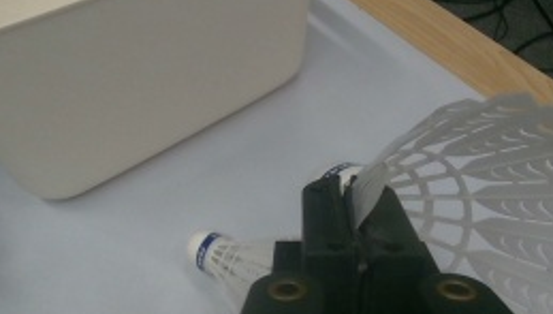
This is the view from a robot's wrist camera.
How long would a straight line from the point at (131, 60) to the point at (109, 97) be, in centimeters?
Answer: 2.6 centimeters.
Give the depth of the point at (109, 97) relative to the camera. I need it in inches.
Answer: 11.2 inches.
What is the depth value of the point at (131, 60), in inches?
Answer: 10.9 inches.
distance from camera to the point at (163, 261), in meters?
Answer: 0.306 meters.
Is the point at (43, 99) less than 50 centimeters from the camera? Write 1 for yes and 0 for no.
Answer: 1
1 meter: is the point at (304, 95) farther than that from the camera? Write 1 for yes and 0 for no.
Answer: 0
